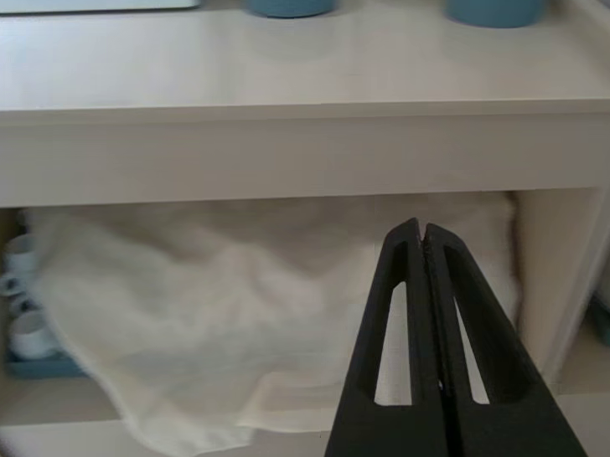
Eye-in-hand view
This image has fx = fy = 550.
Input: Could you estimate how far the surface at <547, 276> is from the camera? (Unit: metres) Leave out the unit.
Output: 0.692
Input: i need the depth for the surface at <563, 21>
(Unit: metres) Leave out the unit.
Output: 0.618
Input: Distance between the surface at <489, 64> and the surface at <166, 162> please
(Unit: metres) Leave out the unit.
Output: 0.328
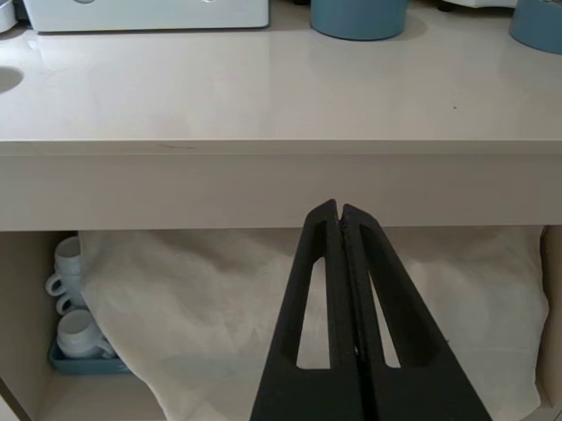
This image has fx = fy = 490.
Input: Could you estimate how far the surface at <212, 215> is from the camera? (Unit: metres) Leave out the unit.
Output: 0.475
Input: i need the depth for the surface at <120, 247>
(Unit: metres) Leave out the unit.
Output: 0.736
Input: Distance between the surface at <194, 304> and the surface at <221, 135> please
(Unit: metres) Leave out the unit.
Output: 0.367
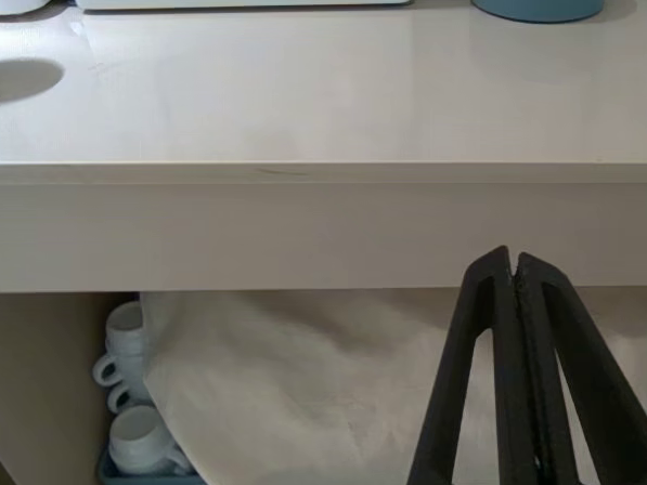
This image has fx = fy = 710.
Input: Could you estimate how far the surface at <154, 243> is from the camera? (Unit: metres) Leave out the unit.
Output: 0.483
Input: i need the depth for the surface at <305, 471>
(Unit: metres) Leave out the unit.
Output: 0.745
Input: Distance between the surface at <392, 455> and the surface at <209, 437> please
(Unit: metres) Leave out the unit.
Output: 0.192
